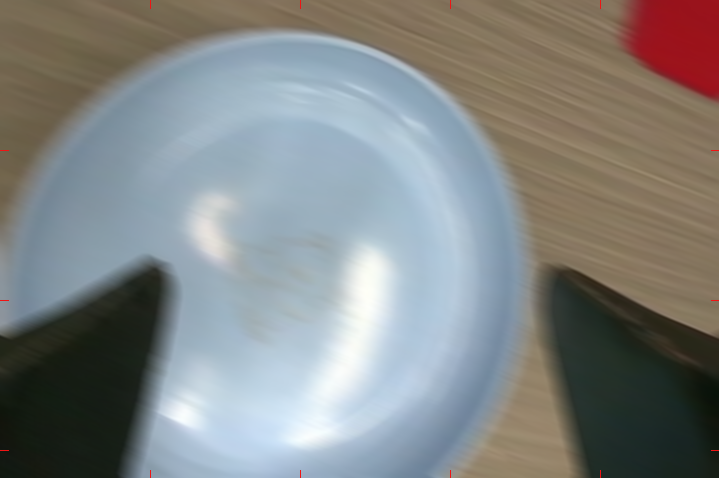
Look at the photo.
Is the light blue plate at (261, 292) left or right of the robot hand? left
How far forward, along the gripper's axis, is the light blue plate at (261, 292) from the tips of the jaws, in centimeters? 5
